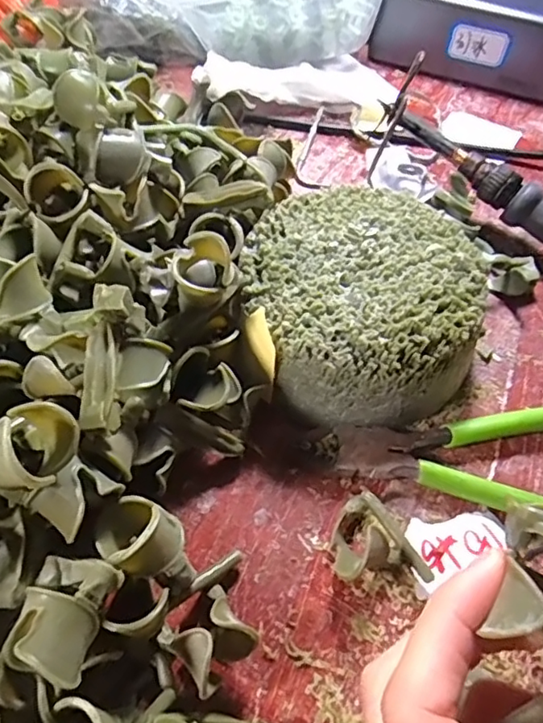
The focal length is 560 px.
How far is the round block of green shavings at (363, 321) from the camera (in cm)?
24.5
